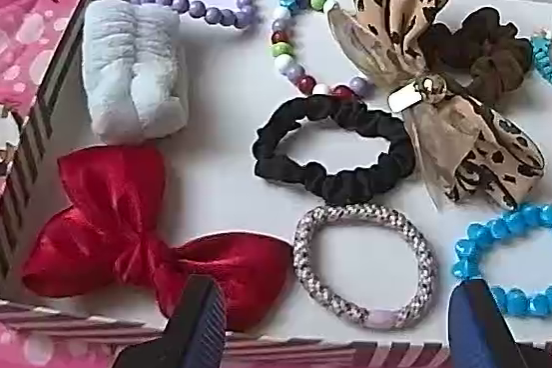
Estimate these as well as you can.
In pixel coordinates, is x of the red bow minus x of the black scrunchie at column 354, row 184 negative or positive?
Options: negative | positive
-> negative
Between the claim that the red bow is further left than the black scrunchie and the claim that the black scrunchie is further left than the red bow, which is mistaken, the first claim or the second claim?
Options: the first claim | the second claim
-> the second claim
